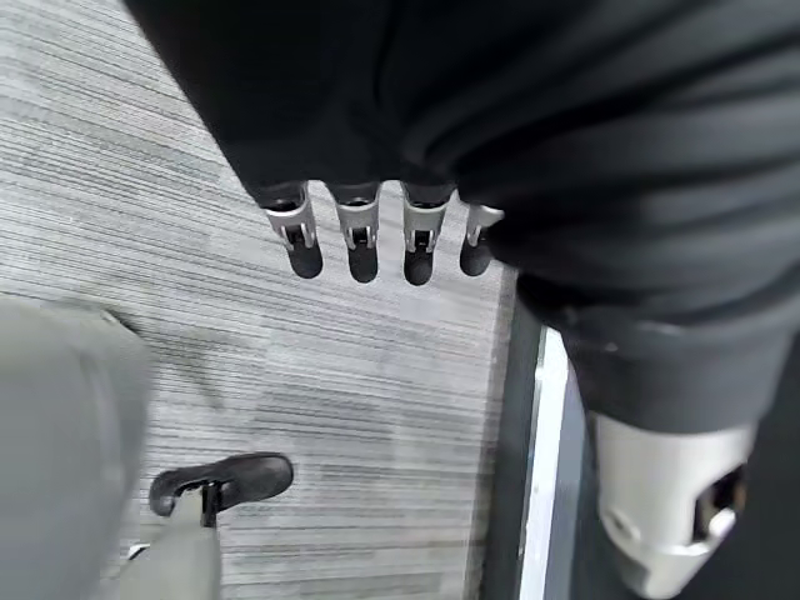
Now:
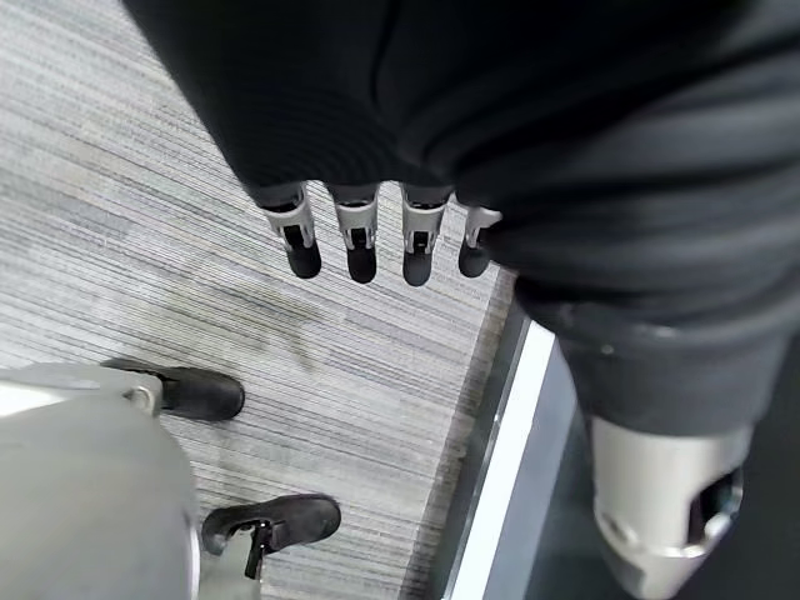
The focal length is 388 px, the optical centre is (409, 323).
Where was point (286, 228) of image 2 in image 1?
on the gripper
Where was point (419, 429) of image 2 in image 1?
[477, 324]
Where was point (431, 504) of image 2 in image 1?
[495, 384]
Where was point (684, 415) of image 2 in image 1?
on the gripper
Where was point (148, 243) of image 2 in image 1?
hidden
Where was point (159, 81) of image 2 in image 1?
hidden
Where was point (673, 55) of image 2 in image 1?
on the gripper
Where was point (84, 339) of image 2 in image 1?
[206, 270]
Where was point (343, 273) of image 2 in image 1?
[400, 195]
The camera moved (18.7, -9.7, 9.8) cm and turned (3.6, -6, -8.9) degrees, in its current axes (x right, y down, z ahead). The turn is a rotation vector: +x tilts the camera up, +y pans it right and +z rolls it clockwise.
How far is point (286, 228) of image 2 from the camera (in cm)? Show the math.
Match in image 1: it moves with the camera, so can't triangulate
Depth ≈ 14.3 cm
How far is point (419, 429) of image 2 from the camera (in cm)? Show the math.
Match in image 1: (477, 324)
Lens distortion: small
With the camera's turn undone = (477, 324) rotated by (-3.6, 6, 8.9) degrees = (517, 363)
Shift in x = 517 - 419 = 98 px
Pixels from centre = 517 - 409 = 108 px
Depth = (focal length × move right - pixels from centre × move ahead) / shift = (388 × 18.7 - 108 × 9.8) / 98 = (7255.6 - 1058.4) / 98 = 6197.2 / 98 = 63.2 cm
